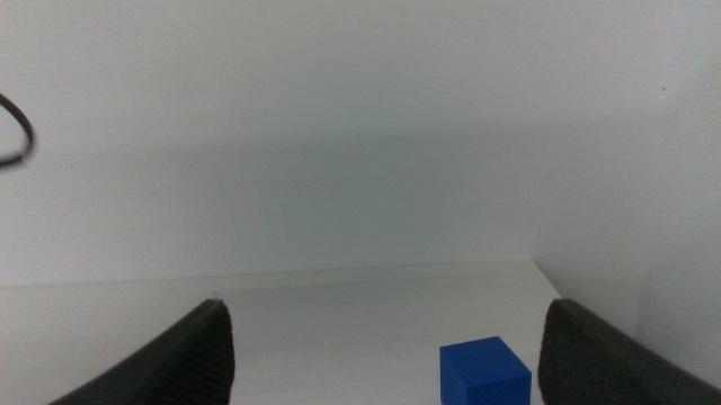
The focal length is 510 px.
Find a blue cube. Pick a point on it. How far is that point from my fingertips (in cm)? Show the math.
Where the fingertips would meet: at (389, 337), depth ≈ 11.9 cm
Blue cube: at (484, 371), depth ≈ 34.4 cm
Ahead = object depth - fingertip depth = 34.4 - 11.9 = 22.5 cm
Right of the fingertips ≈ 7.7 cm
Down from the fingertips ≈ 8.3 cm
Straight-line distance = √(ahead² + right² + down²) = √(22.5² + 7.7² + 8.3²) = 25.2 cm
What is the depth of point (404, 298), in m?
0.58
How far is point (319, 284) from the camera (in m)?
0.62
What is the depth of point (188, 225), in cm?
65.5
